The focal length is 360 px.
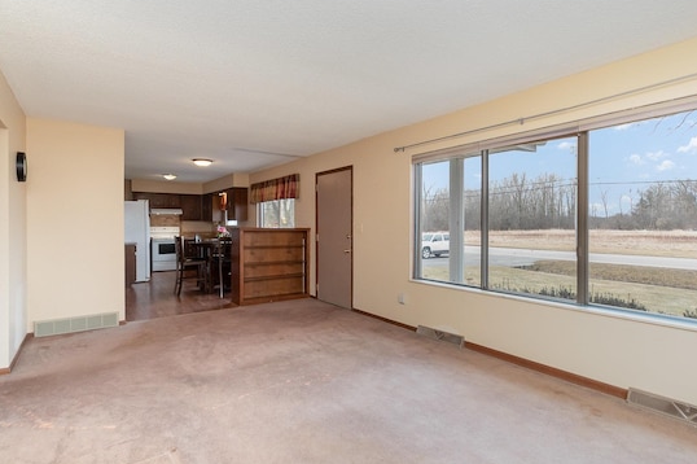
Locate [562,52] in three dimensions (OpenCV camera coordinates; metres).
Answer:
(1.45, -1.22, 2.48)

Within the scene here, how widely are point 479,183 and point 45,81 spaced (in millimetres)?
3928

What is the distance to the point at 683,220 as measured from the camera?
251 centimetres

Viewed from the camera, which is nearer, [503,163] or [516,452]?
[516,452]

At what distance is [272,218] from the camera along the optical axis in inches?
303

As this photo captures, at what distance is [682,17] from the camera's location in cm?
207

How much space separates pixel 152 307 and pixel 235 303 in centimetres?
117

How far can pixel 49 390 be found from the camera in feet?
8.67

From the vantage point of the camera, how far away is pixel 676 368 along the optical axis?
2396 millimetres

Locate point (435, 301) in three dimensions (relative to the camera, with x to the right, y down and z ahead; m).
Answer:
(0.94, 0.75, 3.98)

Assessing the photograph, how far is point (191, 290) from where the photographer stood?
266 inches

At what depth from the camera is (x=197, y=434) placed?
6.92 ft

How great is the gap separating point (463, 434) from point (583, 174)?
85.7 inches

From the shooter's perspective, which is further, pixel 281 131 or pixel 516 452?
pixel 281 131

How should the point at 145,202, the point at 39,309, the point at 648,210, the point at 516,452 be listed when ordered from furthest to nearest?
the point at 145,202
the point at 39,309
the point at 648,210
the point at 516,452

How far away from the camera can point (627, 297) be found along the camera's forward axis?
9.03 feet

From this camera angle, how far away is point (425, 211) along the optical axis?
4.27 metres

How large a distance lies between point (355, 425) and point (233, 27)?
249 centimetres

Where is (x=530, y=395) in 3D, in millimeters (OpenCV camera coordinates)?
(1293, 1165, 2642)

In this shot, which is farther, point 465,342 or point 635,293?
point 465,342

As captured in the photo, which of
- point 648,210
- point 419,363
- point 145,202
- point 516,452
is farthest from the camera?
point 145,202

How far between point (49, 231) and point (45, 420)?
8.48ft

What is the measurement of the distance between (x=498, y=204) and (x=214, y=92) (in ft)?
9.32
